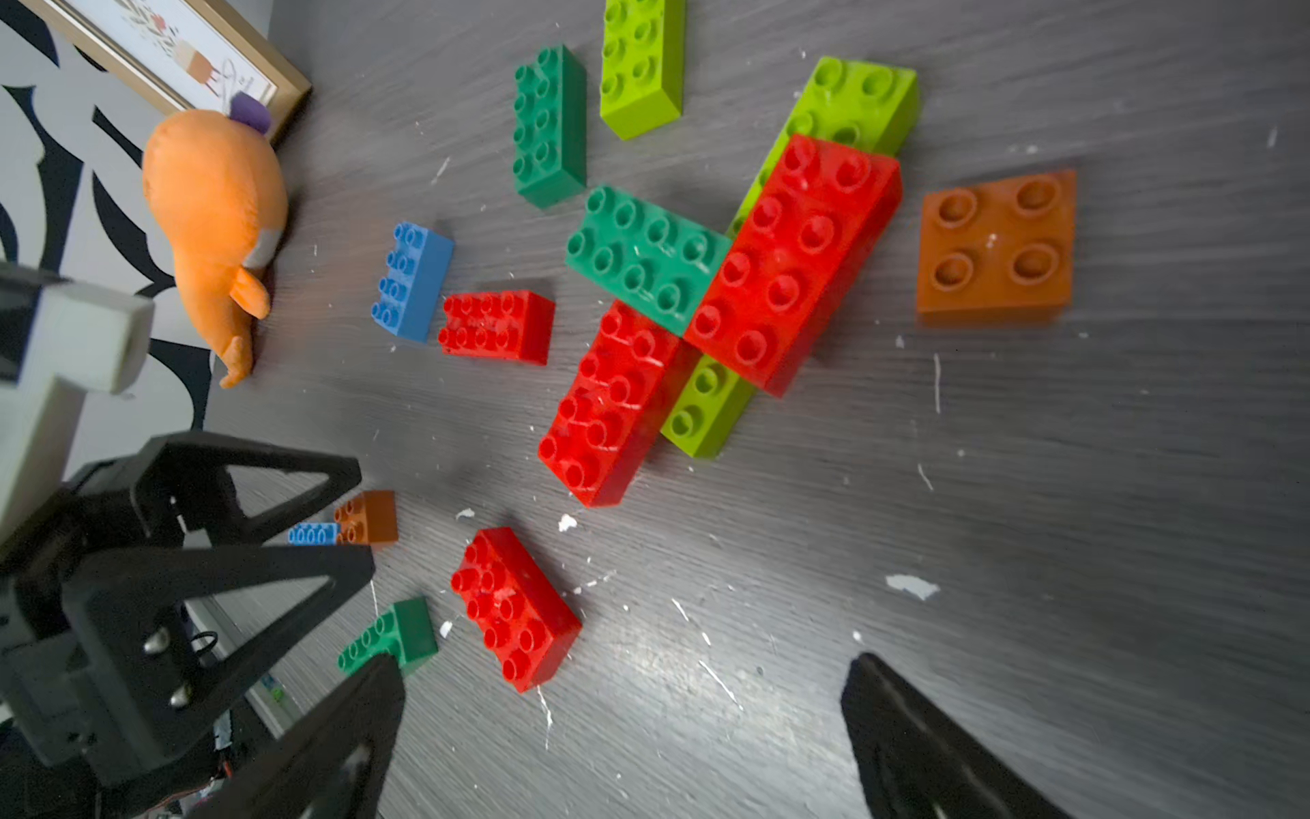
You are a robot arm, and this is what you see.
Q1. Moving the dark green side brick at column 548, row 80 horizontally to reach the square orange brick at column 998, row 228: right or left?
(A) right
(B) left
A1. A

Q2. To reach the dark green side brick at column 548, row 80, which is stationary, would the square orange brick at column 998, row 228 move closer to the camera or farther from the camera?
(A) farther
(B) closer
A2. A

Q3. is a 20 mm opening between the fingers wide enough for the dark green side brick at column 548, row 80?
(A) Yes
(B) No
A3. B

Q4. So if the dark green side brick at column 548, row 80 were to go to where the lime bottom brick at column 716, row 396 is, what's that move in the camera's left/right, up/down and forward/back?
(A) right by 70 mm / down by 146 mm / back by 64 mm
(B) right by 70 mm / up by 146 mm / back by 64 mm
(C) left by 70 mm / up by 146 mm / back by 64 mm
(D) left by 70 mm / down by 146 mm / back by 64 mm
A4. A

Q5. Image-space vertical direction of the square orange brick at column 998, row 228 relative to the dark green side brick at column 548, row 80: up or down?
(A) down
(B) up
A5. A

